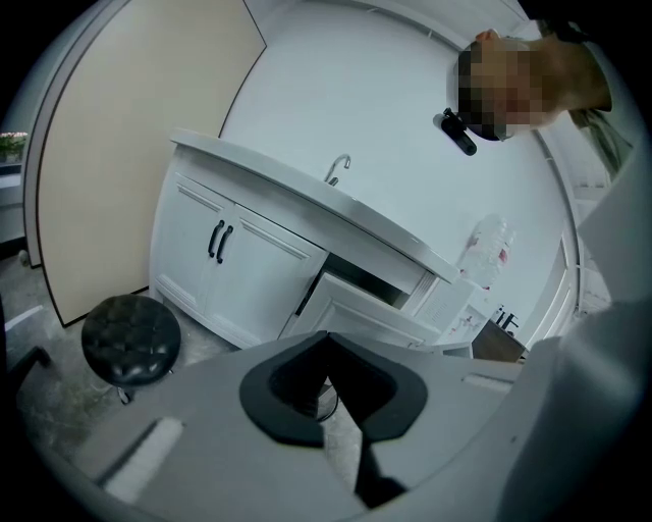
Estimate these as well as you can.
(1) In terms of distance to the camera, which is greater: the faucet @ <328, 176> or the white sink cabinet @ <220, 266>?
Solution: faucet
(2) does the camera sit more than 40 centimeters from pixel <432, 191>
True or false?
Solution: true
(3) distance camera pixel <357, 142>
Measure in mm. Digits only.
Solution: 715
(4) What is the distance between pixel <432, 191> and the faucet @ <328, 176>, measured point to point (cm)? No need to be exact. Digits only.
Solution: 62
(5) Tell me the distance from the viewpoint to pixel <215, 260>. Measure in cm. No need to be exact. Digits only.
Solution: 42
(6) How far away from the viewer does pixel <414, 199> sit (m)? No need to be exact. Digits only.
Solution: 0.78
